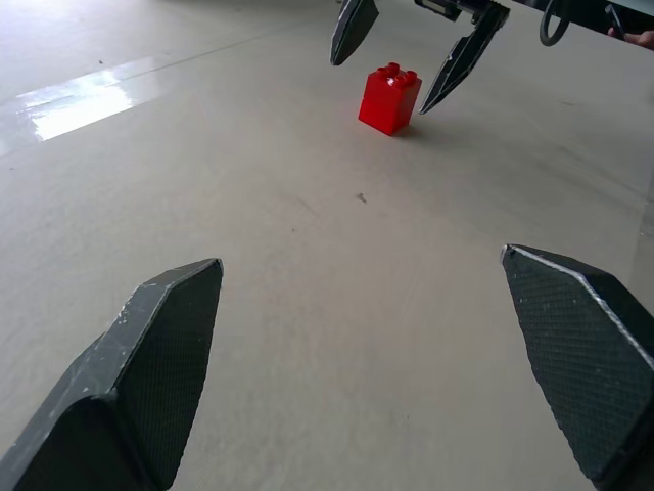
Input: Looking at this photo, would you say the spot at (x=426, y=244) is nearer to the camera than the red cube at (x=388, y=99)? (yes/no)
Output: Yes.
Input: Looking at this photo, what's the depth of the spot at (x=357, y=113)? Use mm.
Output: Roughly 316 millimetres from the viewpoint.
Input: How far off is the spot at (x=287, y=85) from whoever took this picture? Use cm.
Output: The depth is 32.9 centimetres.
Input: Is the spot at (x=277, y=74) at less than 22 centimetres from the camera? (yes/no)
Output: No.
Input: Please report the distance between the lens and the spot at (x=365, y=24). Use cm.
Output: Approximately 28.6 centimetres.
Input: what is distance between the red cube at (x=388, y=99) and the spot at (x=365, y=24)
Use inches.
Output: roughly 2.2 inches
